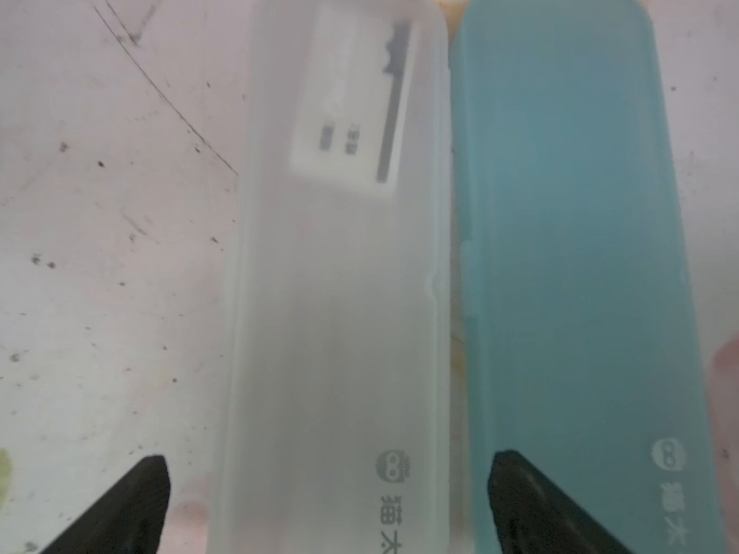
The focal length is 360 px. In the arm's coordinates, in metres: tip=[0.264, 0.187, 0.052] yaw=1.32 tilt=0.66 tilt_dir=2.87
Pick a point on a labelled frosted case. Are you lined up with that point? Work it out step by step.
Labelled frosted case: at (332, 458)
Where the gripper would land if it went straight down: (326, 437)
Error right in the picture ≈ 0.002 m
Error up in the picture ≈ -0.007 m
Picture right, in the arm's axes = (cos(yaw), sin(yaw)) = (cos(1.32), sin(1.32)) = (0.248, 0.969)
Picture up, in the arm's axes = (-sin(yaw), cos(yaw)) = (-0.969, 0.248)
Move = error right × picture right + error up × picture up = 0.002 × (0.248, 0.969) + (-0.007) × (-0.969, 0.248) = (0.007, 0.000) m
New position = tip + move = (0.264, 0.187) + (0.007, 0.000) = (0.271, 0.187) m
Length of the move = √(0.007² + 0.000²) = 0.007 m
Lined up (within 0.02 m)? 0.007 < 0.02, so yes
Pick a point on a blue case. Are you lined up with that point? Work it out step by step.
Blue case: at (583, 351)
Where the gripper would land if it went straight down: (326, 437)
Error right in the picture ≈ 0.085 m
Error up in the picture ≈ 0.029 m
Picture right, in the arm's axes = (cos(yaw), sin(yaw)) = (cos(1.32), sin(1.32)) = (0.248, 0.969)
Picture up, in the arm's axes = (-sin(yaw), cos(yaw)) = (-0.969, 0.248)
Move = error right × picture right + error up × picture up = 0.085 × (0.248, 0.969) + 0.029 × (-0.969, 0.248) = (-0.007, 0.090) m
New position = tip + move = (0.264, 0.187) + (-0.007, 0.090) = (0.257, 0.277) m
Length of the move = √((-0.007)² + 0.090²) = 0.090 m
Lined up (within 0.02 m)? 0.090 ≥ 0.02, so no
